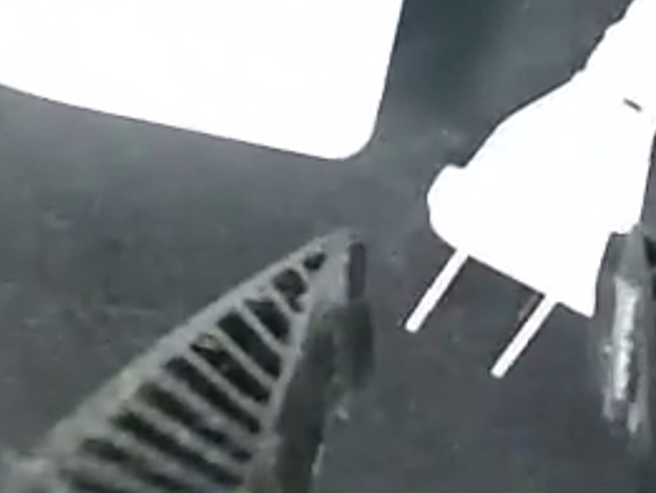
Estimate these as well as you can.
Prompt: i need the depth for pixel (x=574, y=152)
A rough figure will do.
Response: Roughly 13 cm

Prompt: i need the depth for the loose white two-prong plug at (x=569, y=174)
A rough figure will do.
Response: Roughly 13 cm

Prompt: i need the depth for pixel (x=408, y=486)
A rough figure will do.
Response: Roughly 17 cm

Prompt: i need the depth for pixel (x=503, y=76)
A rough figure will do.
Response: Roughly 13 cm

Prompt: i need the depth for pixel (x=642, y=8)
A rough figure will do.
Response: Roughly 12 cm

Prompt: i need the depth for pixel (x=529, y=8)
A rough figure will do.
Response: Roughly 13 cm

